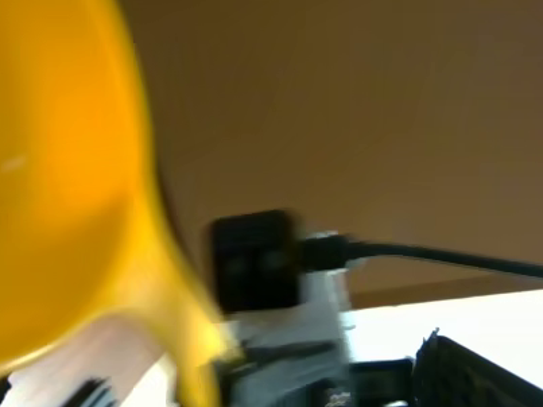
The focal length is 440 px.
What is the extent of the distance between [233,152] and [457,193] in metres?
0.338

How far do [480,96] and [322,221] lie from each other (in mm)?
275

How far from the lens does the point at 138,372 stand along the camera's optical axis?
0.628 meters

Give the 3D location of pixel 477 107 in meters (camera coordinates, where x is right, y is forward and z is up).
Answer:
(0.275, 0.621, 0.130)

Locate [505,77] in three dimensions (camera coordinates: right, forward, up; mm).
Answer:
(305, 609, 166)

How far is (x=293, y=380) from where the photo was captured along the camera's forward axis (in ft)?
0.422

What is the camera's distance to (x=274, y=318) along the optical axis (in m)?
0.173

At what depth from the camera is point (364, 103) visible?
0.657 meters

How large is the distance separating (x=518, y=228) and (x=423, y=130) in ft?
0.594

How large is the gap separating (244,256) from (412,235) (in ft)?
1.716

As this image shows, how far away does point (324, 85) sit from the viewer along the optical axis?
668mm

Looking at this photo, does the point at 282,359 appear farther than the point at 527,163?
No

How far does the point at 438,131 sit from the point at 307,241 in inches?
19.92

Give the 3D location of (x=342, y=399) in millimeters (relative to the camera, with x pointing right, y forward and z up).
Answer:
(23, 147, -64)

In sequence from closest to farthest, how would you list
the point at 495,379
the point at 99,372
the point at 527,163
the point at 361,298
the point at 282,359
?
the point at 495,379, the point at 282,359, the point at 99,372, the point at 527,163, the point at 361,298

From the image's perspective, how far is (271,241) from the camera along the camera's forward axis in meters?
0.188

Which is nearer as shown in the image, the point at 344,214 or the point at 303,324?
the point at 303,324

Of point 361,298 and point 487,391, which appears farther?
point 361,298

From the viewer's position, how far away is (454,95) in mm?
625

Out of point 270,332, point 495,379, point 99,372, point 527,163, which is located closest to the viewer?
point 495,379

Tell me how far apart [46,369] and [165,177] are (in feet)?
1.248

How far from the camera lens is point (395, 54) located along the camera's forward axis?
638mm

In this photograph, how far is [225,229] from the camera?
0.624ft
